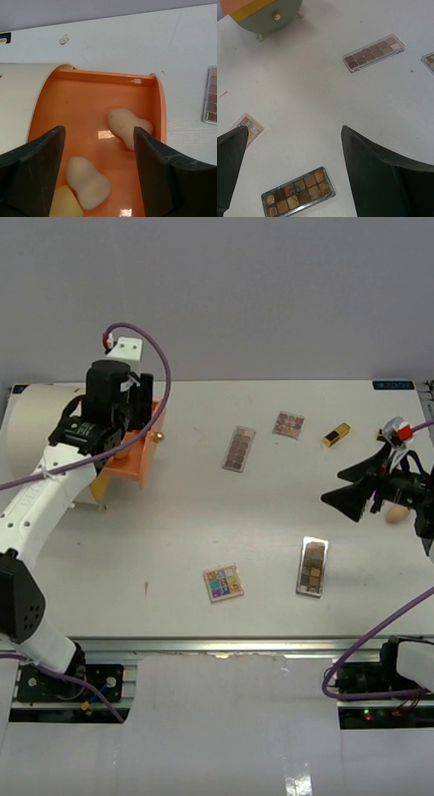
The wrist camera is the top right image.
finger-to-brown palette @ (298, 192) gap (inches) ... 8.3
